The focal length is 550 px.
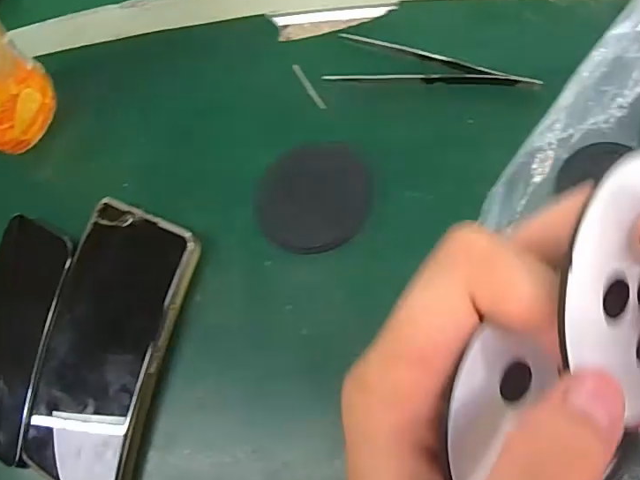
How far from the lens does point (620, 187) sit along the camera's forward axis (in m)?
0.098

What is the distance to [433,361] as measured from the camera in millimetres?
102

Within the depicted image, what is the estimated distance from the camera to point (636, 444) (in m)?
0.209

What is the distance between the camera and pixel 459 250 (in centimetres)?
10.2

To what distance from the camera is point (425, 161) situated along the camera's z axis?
27.5cm

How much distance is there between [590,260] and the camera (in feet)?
0.312

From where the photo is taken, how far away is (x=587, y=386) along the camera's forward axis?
9.1 centimetres
